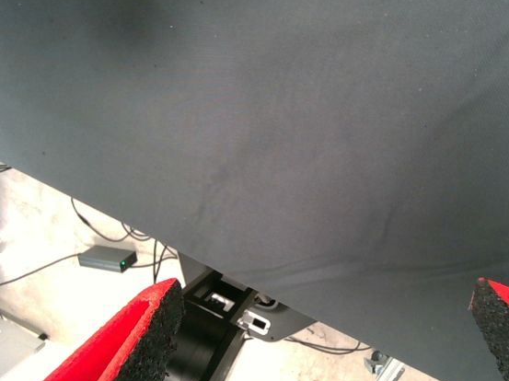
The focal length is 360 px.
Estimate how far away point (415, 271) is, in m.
0.226
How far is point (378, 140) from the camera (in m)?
0.202
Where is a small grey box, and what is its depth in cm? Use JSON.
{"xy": [98, 257], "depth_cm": 143.7}
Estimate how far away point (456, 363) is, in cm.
24.2
